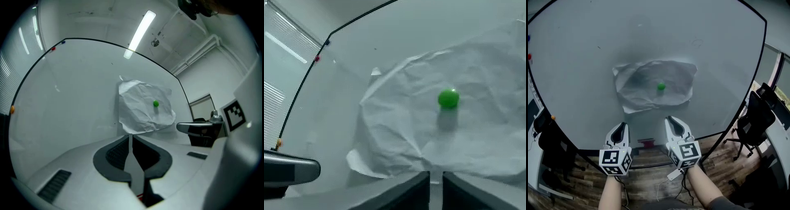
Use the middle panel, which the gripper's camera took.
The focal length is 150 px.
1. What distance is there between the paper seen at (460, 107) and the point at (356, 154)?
18.1cm or so.
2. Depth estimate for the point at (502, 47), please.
Depth: 17.7cm.
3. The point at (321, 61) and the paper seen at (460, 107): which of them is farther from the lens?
The point at (321, 61) is further away.
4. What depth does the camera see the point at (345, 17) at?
226.4cm from the camera.
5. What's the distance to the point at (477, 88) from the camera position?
It's about 17.6cm away.
